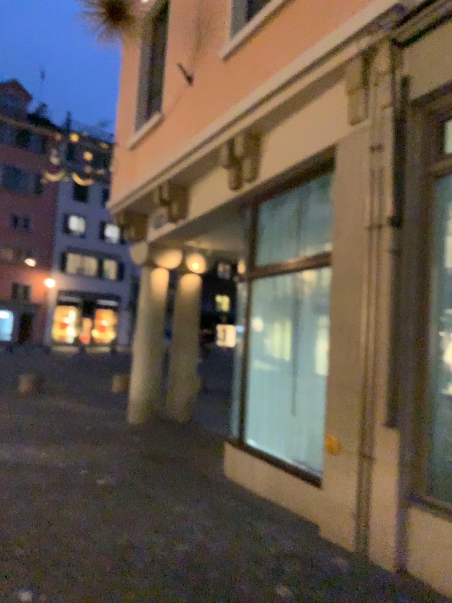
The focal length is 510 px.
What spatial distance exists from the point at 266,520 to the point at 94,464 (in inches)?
77.9

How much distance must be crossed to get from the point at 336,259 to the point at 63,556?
2.59 meters

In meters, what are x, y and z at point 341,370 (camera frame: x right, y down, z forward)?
(0.80, 0.51, 3.50)

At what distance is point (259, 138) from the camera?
4.88 meters

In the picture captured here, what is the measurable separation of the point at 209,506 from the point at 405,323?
2147mm

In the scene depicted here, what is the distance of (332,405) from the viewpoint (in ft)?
11.7

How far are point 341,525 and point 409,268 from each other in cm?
174

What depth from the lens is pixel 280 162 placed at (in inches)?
180

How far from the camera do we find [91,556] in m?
3.02

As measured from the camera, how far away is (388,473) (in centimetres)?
309

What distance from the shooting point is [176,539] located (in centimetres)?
333

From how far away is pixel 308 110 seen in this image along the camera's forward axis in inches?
166

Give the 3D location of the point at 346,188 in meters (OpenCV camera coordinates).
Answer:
(0.87, -0.76, 3.66)

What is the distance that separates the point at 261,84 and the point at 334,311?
2194 millimetres

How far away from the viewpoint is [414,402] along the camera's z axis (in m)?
3.17

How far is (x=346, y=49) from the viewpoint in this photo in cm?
365

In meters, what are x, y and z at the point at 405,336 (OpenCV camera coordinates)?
(1.11, 0.26, 3.14)

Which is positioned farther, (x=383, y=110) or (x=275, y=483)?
(x=275, y=483)

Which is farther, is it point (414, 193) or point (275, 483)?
point (275, 483)

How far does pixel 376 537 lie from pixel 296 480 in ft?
3.17
